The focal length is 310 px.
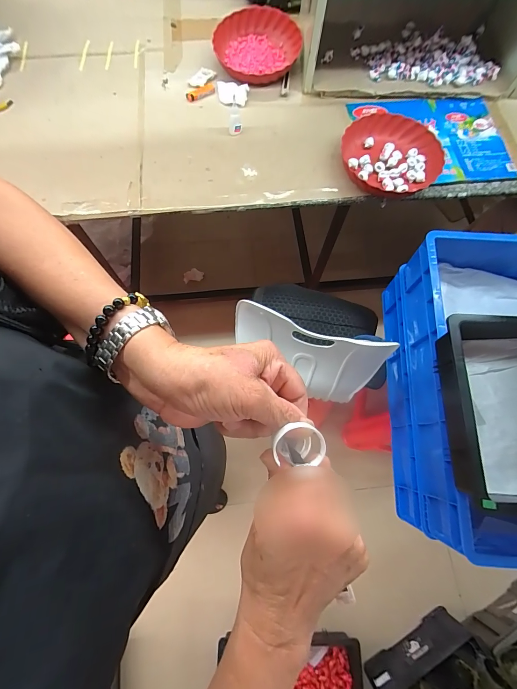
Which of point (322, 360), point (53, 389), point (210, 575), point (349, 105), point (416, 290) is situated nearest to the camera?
point (53, 389)

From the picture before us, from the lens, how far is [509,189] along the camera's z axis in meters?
0.80

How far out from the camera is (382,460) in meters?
1.19

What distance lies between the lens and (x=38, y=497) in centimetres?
15.6

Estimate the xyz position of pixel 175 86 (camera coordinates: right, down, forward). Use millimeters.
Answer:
(-224, -702, 841)

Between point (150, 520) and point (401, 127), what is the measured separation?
1.00 m

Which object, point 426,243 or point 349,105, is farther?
point 349,105

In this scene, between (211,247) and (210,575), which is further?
(211,247)

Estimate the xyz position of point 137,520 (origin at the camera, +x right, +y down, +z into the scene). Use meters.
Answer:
(-0.085, 0.124, 0.218)

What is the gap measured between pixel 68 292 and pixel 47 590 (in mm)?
171

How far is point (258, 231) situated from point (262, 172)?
2.314 feet

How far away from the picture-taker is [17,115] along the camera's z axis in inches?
30.80

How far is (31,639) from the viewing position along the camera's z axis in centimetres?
13.5

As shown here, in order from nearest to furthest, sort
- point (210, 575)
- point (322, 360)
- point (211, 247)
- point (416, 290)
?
point (322, 360) < point (416, 290) < point (210, 575) < point (211, 247)

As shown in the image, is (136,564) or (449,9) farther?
(449,9)

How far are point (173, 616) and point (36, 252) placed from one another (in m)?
1.28

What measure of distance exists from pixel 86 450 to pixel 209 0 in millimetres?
1474

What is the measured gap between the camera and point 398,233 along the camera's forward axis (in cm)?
157.4

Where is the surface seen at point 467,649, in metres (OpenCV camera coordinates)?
(0.618, 0.904, 0.917)

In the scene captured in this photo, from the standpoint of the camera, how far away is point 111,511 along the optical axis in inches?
7.77

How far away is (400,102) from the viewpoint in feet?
2.87

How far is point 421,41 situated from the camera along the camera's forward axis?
2.920ft

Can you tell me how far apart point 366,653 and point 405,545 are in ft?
1.16
